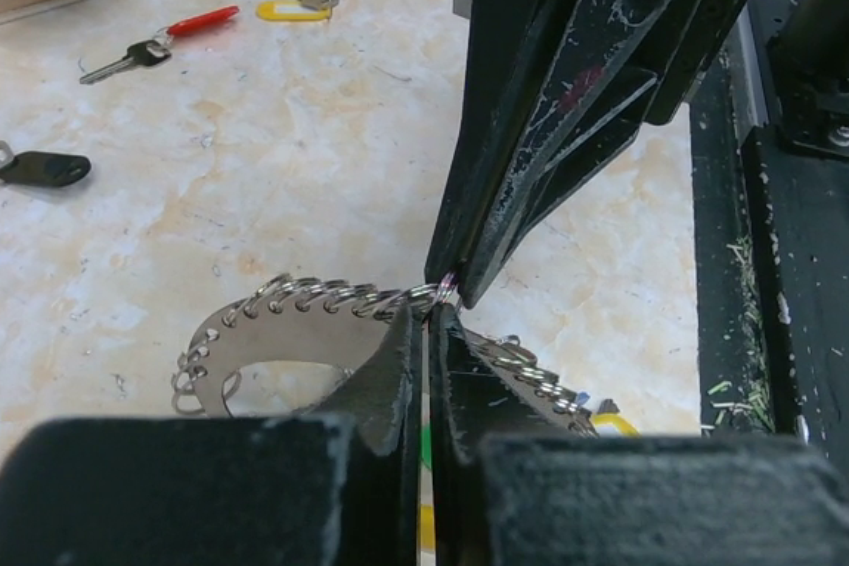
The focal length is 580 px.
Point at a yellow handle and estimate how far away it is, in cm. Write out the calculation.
Location: (275, 11)
Edges: (257, 10), (331, 10)
Size in pixels = 331 - 257 = 74 px
True size: about 5.0 cm
Depth = focal length * true size / size in pixels = 580 * 5.0 / 74 = 39.2 cm
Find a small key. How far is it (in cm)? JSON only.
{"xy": [149, 52], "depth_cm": 34.5}
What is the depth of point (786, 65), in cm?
39.6
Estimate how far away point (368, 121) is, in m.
0.332
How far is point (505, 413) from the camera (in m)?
0.082
